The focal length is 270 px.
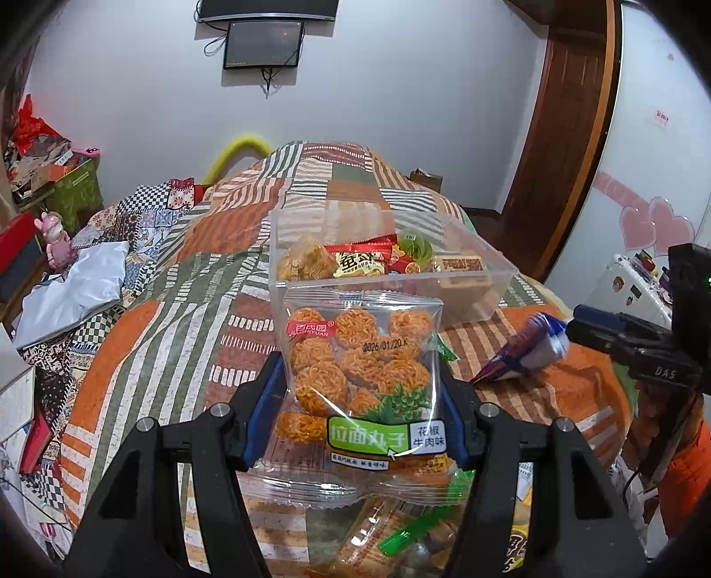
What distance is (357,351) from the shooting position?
10.9 centimetres

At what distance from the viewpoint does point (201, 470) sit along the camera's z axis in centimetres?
4.7

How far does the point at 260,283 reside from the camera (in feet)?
1.03

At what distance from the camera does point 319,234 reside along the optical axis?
39.3cm

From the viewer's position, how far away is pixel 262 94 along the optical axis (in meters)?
1.16

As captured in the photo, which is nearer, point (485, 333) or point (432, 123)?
point (485, 333)

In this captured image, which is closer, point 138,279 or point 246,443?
point 246,443

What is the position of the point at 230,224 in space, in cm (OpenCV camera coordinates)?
(-21.7, -10.8, 42.9)

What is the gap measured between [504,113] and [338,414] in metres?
2.44

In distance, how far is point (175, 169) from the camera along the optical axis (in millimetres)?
1238

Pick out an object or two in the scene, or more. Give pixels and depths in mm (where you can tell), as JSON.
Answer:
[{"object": "door", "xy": [560, 124], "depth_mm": 1385}, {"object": "clear plastic box", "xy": [466, 298]}]

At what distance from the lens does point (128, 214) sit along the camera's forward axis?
698 mm

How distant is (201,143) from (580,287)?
2189mm

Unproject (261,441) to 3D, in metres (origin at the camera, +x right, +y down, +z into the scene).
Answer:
(-0.030, 0.048, 0.071)

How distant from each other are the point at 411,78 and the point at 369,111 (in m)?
0.37

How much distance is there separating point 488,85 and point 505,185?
968 mm

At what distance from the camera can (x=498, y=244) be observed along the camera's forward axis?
2.03 metres

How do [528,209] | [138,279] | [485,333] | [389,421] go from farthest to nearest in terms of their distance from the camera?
1. [528,209]
2. [138,279]
3. [485,333]
4. [389,421]
